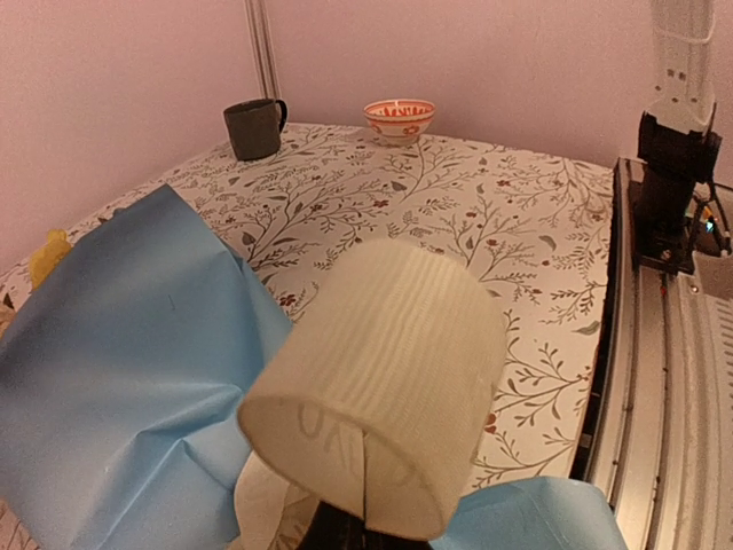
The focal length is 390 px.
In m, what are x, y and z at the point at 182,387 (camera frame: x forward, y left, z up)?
(0.160, 0.083, -0.054)

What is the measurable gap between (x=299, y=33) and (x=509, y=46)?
0.43 metres

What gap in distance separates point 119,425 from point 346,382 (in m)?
0.14

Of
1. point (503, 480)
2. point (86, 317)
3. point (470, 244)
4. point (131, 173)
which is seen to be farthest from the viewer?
point (131, 173)

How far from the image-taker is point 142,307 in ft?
0.50

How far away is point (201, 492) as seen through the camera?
0.434ft

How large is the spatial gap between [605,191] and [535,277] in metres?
0.23

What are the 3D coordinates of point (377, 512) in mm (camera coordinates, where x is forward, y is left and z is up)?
(62, -3, -45)

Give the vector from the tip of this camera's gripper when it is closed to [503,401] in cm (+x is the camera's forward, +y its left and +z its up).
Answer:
(13.0, -8.7, -3.0)

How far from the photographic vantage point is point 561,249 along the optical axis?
0.34 metres

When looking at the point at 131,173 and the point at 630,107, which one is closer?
the point at 630,107

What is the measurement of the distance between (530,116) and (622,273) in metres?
0.37

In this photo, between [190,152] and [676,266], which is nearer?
[676,266]

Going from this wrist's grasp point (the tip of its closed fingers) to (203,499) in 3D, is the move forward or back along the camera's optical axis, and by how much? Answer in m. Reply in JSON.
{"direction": "forward", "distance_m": 0.036}

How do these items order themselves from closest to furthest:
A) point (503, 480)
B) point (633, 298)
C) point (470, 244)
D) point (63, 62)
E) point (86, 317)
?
point (86, 317), point (503, 480), point (633, 298), point (470, 244), point (63, 62)

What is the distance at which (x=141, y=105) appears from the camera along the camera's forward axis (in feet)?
1.92

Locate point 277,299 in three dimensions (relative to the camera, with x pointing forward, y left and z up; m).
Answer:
(0.324, 0.072, -0.025)

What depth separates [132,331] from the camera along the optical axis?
151mm

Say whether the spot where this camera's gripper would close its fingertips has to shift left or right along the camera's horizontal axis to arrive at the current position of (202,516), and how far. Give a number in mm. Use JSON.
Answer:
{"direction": "left", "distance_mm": 62}

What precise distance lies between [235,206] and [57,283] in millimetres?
334

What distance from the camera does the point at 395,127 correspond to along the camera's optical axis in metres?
0.56

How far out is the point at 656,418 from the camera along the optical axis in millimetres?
188

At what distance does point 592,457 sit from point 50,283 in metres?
0.32

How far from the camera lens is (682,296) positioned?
267mm

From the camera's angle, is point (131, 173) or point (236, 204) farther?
point (131, 173)

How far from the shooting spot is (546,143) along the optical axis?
0.58 metres

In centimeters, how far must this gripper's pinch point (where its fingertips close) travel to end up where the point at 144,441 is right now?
10.7
